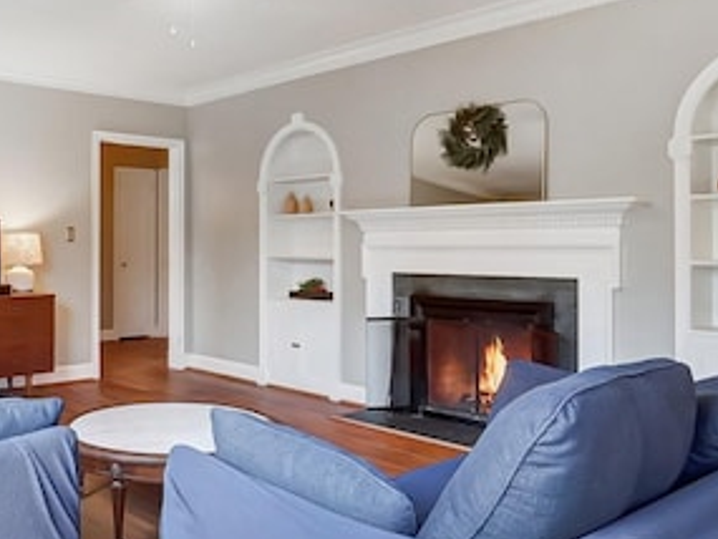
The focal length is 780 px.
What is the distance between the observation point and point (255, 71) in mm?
6344

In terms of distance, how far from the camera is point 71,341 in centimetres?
640

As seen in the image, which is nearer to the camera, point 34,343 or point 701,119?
point 701,119

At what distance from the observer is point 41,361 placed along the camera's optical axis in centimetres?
572

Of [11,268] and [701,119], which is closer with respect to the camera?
[701,119]

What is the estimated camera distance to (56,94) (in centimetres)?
619

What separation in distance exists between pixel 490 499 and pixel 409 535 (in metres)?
0.17

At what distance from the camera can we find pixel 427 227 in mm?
5299

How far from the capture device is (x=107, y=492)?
3481 mm

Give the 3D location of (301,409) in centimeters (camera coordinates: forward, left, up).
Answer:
(556, 43, -100)

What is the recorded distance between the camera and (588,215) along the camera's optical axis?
4639 millimetres

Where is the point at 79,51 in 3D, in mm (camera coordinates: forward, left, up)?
(5437, 2022, 1577)

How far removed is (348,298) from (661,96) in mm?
2407

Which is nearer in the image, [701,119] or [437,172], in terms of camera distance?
[701,119]

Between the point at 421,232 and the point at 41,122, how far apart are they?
3.23 m

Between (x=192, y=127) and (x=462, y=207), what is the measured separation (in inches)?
123

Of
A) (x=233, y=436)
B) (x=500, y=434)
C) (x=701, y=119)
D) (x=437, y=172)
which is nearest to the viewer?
(x=500, y=434)

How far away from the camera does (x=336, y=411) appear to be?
5.50 metres

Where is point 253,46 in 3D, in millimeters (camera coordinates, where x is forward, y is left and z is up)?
(5611, 780, 1590)

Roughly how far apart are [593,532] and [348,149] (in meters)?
4.68

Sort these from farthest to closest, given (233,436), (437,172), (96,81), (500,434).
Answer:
(96,81) → (437,172) → (233,436) → (500,434)

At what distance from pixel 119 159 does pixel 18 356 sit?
4.47m

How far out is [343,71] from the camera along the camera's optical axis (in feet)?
19.3
